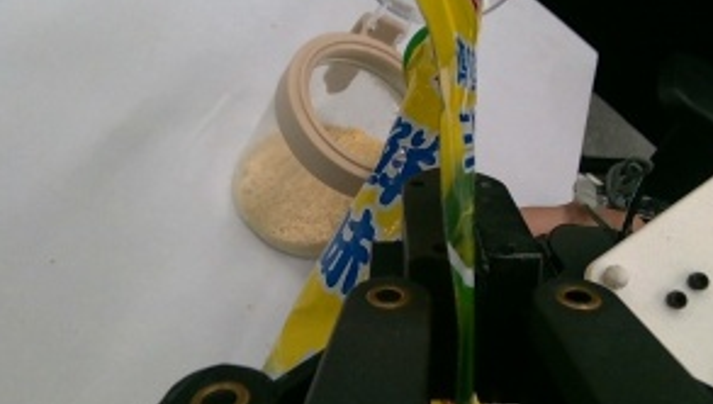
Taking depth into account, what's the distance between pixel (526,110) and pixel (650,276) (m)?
About 0.339 metres.

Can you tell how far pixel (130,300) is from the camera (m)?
About 0.246 metres.

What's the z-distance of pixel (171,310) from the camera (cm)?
About 25.1 centimetres.

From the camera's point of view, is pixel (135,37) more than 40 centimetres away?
No.

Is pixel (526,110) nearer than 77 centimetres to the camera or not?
Yes.

